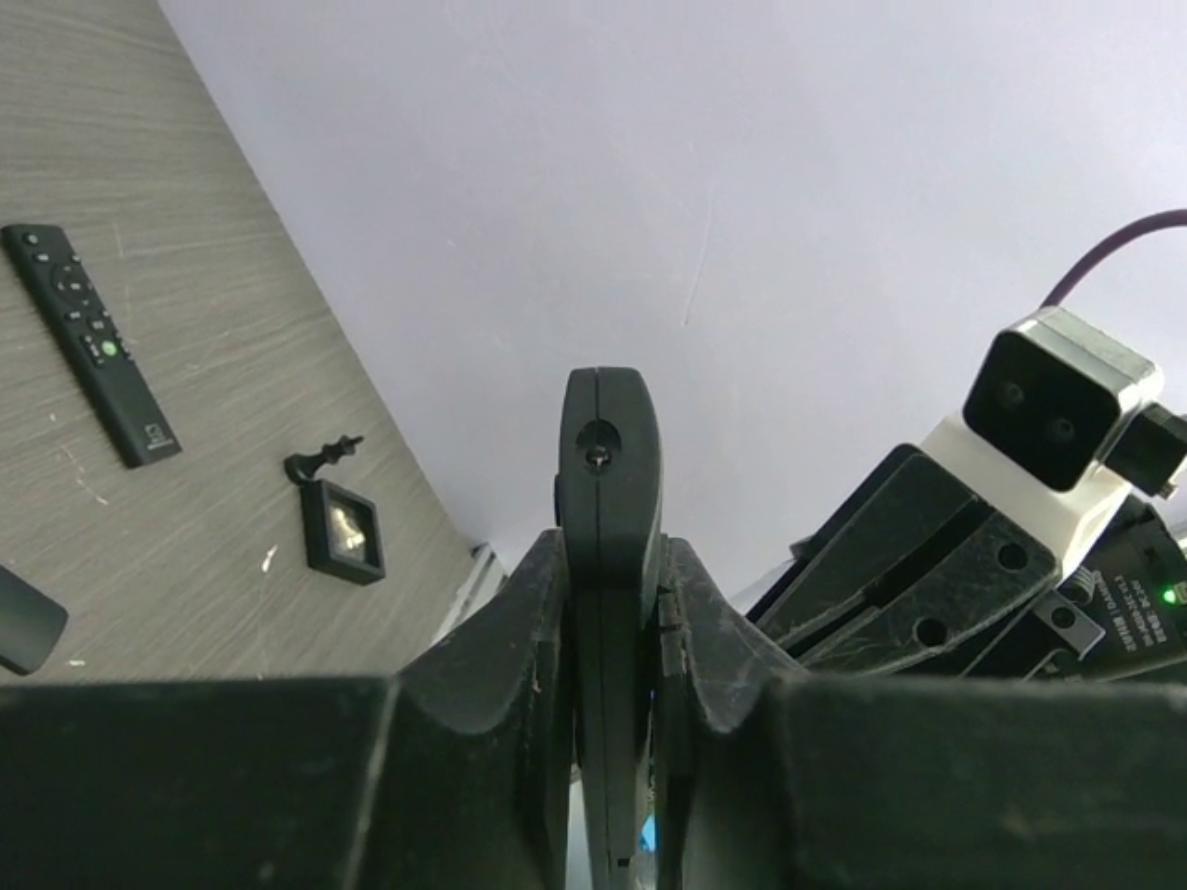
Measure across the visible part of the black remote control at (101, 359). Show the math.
True size: about 15.3 cm
Edge pixels: (26, 225), (158, 461)
Size in the image = sqrt((158 - 26)^2 + (461 - 225)^2) = 270 px
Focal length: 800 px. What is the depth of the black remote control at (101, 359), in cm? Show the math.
Distance from the camera = focal length * true size / size in the image = 800 * 15.3 / 270 = 45.3 cm
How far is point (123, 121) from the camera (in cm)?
60.1
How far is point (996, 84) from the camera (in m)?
0.731
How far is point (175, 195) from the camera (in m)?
0.625
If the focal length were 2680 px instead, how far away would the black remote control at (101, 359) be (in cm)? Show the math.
Distance from the camera = focal length * true size / size in the image = 2680 * 15.3 / 270 = 151.9 cm
